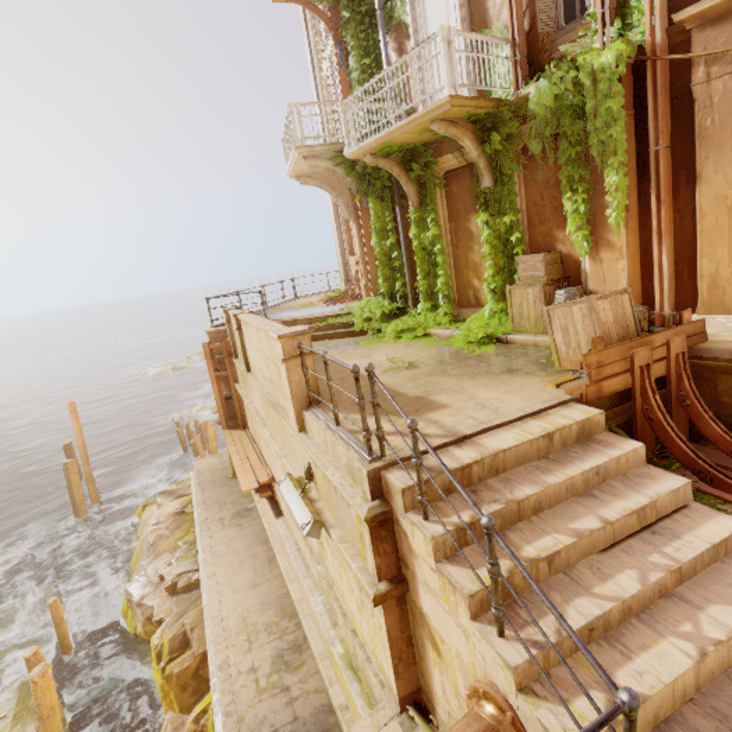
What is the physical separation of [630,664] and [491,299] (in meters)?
7.46

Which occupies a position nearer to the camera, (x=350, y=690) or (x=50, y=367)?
(x=350, y=690)

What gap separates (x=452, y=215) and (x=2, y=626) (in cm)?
1857

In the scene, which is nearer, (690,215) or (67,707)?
(690,215)

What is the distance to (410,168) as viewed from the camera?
1040 centimetres

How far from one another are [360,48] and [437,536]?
12.5 m

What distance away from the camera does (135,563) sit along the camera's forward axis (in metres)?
16.1

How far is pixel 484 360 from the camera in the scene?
7.89 metres

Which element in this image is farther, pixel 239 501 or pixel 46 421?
pixel 46 421

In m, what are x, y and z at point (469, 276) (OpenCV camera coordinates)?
(2.52, -2.19, 10.74)

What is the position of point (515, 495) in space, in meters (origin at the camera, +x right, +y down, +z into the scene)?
(1.42, 1.22, 4.31)

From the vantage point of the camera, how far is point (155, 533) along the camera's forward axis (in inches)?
616

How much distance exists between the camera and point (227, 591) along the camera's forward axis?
10052 mm

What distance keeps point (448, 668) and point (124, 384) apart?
188 ft

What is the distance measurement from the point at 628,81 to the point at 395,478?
23.3ft

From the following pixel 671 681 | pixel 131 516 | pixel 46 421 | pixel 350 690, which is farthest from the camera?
pixel 46 421

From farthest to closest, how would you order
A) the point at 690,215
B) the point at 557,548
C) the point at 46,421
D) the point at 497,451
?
1. the point at 46,421
2. the point at 690,215
3. the point at 497,451
4. the point at 557,548

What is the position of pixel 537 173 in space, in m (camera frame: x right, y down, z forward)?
(3.37, -3.79, 8.53)

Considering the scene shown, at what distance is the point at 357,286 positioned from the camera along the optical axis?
16.5 metres

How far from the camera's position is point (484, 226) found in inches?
371

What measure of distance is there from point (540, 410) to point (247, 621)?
289 inches

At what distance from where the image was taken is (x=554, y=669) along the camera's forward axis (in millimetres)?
3294

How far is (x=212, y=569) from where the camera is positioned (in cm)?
1087
